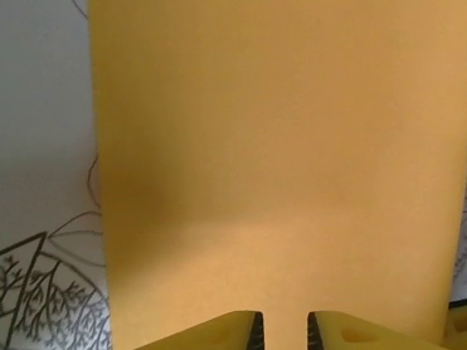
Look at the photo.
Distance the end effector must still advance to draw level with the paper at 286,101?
35mm
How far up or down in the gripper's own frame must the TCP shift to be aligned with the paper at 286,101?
up by 34mm
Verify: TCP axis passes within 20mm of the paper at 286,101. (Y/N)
N
